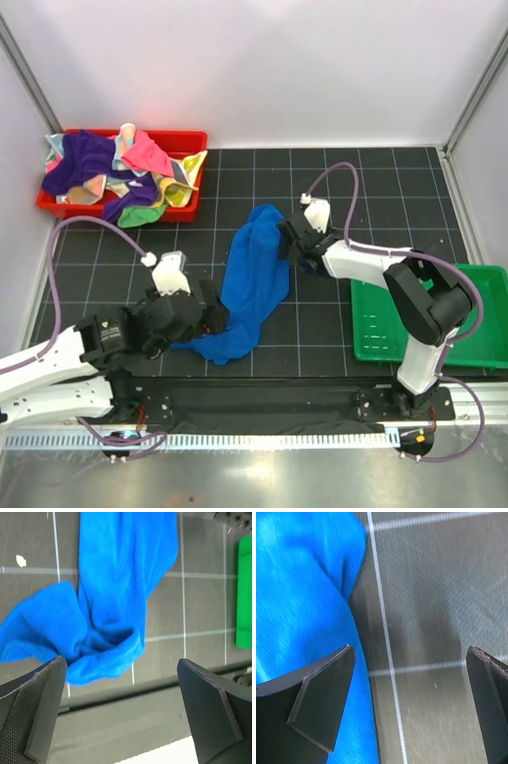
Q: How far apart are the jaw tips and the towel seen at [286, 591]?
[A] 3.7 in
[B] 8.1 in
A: A
